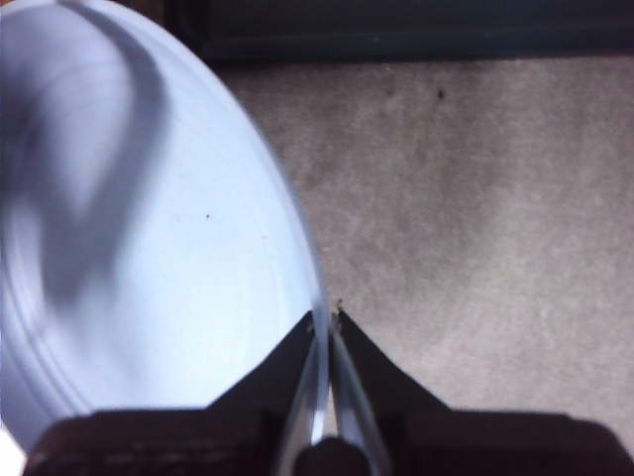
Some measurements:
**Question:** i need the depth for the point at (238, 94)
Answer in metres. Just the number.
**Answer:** 0.25

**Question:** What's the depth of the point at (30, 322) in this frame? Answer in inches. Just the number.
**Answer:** 8

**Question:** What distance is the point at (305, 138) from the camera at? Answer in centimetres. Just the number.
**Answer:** 24

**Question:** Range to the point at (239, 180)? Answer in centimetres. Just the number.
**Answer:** 14

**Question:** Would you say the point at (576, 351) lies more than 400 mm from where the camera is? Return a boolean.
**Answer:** false

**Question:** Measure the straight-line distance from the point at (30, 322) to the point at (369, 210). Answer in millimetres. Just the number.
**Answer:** 162

